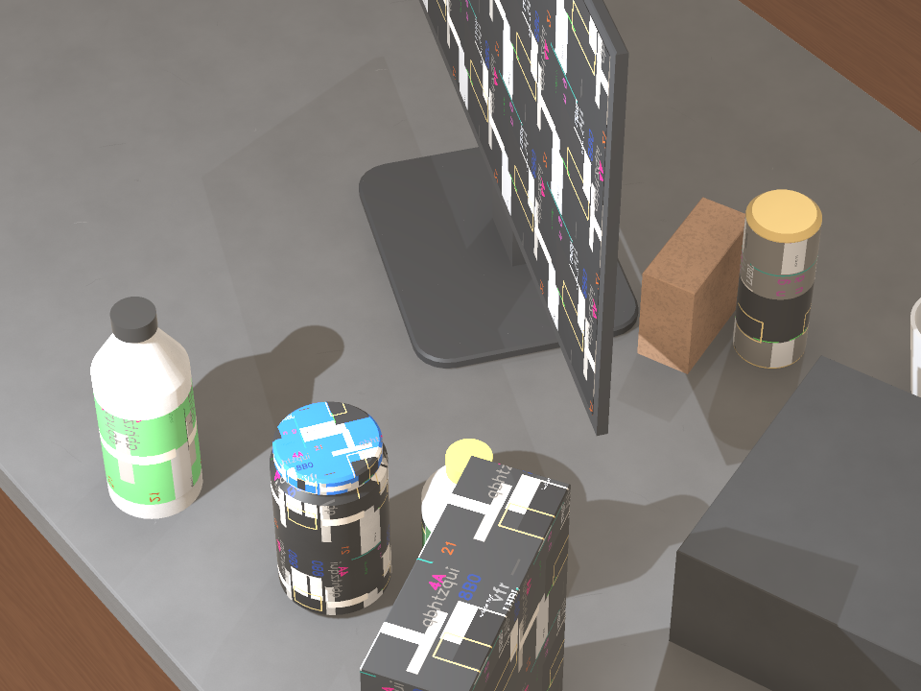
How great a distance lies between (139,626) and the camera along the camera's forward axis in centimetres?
174.6

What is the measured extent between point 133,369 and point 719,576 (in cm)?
40.2

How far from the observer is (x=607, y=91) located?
1.546 metres

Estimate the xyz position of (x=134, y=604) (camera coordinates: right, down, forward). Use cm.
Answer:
(-21.7, 17.2, 175.3)

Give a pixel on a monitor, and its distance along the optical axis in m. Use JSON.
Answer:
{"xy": [536, 205], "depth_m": 1.792}

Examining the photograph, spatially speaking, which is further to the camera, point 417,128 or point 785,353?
point 417,128

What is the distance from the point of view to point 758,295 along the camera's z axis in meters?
1.849

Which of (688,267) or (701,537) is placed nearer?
(701,537)

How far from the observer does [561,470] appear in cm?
183.4

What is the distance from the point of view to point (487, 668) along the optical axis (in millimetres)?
1473

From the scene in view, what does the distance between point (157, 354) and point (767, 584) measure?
42.2 cm

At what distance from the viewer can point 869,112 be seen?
2096mm

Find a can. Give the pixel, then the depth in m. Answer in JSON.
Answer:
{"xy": [776, 277], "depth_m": 1.830}

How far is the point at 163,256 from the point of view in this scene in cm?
198.4

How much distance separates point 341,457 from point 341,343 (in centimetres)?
27.0

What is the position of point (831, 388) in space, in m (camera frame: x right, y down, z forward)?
(0.248, 0.029, 1.759)

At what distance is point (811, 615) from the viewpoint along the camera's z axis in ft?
5.343

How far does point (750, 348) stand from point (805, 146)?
248mm
